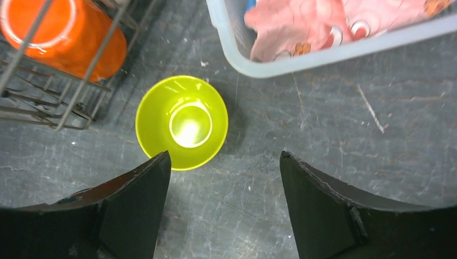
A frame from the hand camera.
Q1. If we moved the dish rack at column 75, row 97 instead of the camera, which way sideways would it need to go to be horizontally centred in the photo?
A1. right

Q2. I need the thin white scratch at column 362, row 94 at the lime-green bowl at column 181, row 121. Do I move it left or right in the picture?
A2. left

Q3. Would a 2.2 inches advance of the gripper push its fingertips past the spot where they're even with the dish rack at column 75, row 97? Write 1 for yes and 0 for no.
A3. 0

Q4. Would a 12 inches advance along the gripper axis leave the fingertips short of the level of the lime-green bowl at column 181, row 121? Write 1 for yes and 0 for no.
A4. 0

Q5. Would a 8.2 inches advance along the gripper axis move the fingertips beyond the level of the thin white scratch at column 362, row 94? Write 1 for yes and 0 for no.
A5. 1

